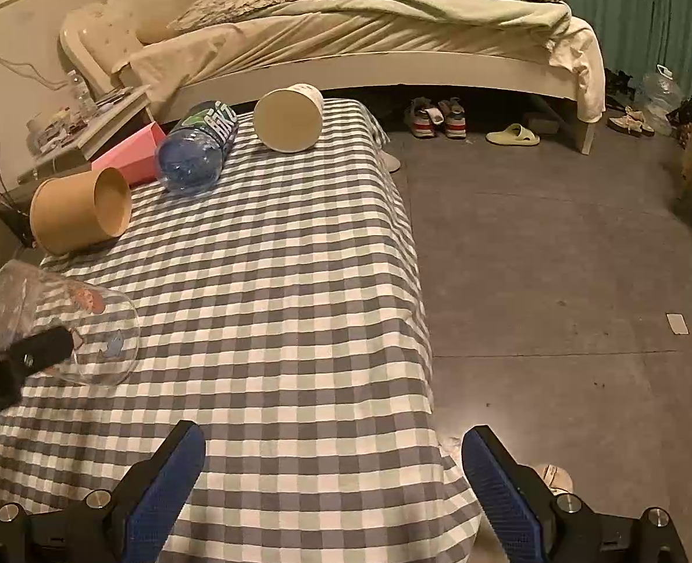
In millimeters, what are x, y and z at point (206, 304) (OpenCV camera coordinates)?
(-97, 14, 237)

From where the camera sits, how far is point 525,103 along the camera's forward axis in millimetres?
1472

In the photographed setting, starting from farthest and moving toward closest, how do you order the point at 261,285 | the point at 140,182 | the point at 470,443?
1. the point at 140,182
2. the point at 261,285
3. the point at 470,443

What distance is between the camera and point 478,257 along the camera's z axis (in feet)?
3.037

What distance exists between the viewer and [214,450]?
0.551 feet

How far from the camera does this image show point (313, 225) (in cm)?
27.4

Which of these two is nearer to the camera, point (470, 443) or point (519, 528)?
point (519, 528)

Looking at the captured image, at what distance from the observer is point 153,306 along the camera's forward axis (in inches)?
9.58

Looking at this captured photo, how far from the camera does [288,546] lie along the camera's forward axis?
0.132 meters

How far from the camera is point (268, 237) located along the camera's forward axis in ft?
0.892

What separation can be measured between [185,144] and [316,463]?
0.299m

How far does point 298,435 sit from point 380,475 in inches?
1.86

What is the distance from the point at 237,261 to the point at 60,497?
0.717 feet

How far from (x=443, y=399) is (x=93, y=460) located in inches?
25.76

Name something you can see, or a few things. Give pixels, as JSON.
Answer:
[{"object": "cup", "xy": [89, 300]}]

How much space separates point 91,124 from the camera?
883 millimetres

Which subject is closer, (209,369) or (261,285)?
(209,369)

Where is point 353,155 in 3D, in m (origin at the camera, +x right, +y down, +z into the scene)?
(0.008, -0.123, 0.337)
